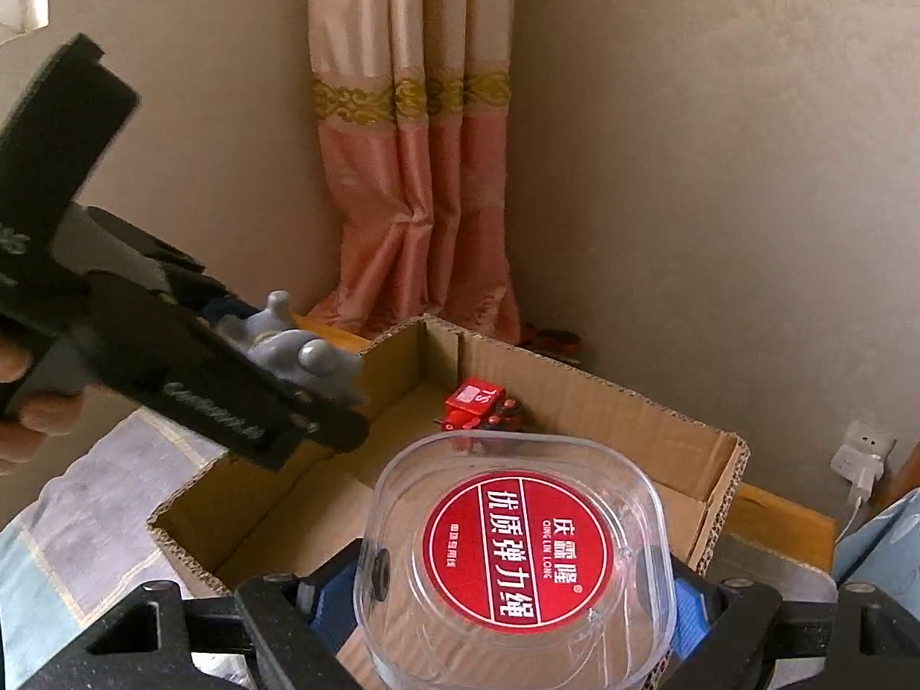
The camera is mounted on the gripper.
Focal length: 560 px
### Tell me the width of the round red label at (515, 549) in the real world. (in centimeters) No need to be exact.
Approx. 4 cm.

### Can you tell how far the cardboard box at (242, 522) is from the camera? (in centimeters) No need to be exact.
Approx. 31 cm.

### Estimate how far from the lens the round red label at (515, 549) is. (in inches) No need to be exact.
Approx. 5 in.

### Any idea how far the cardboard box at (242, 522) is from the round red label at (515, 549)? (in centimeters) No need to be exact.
Approx. 26 cm.

